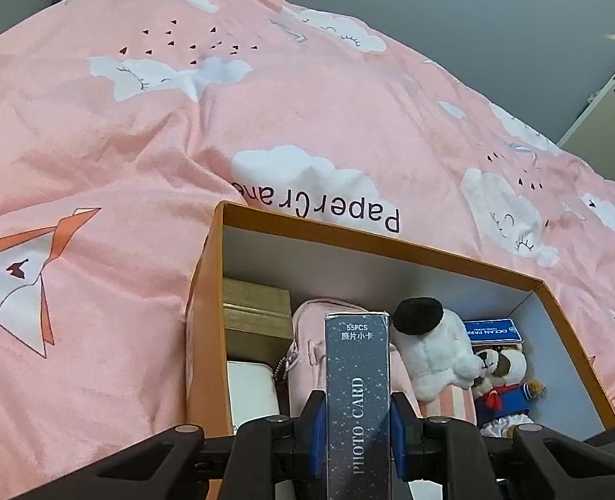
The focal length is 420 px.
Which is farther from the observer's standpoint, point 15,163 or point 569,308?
point 569,308

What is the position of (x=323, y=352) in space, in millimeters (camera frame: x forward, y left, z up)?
(259, -9, -64)

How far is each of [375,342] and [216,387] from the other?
0.232 feet

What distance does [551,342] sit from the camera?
0.323 metres

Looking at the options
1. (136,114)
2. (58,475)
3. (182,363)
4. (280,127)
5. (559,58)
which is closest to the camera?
(58,475)

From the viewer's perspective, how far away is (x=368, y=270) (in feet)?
0.981

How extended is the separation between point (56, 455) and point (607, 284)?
0.834 m

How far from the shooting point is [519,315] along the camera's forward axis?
0.363 meters

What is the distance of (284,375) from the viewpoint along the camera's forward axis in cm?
26.4

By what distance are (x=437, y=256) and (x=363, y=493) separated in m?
0.212

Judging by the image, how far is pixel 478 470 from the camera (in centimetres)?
7.0

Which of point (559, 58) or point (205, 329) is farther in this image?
point (559, 58)

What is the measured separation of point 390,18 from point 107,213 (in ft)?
5.710

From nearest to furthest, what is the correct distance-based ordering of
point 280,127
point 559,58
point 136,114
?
point 136,114 → point 280,127 → point 559,58

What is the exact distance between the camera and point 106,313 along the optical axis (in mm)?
255

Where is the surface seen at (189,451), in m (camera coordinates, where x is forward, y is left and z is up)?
(0.084, 0.028, -0.044)

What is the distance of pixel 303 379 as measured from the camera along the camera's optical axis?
0.248 metres

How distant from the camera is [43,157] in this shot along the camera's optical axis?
0.312 meters

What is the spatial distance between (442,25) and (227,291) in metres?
1.831

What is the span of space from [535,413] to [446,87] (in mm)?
817

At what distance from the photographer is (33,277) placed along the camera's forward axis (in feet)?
0.814

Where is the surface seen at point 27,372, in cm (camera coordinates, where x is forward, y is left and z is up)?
(20.0, 17.0, -6.5)

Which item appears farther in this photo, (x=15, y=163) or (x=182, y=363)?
(x=15, y=163)
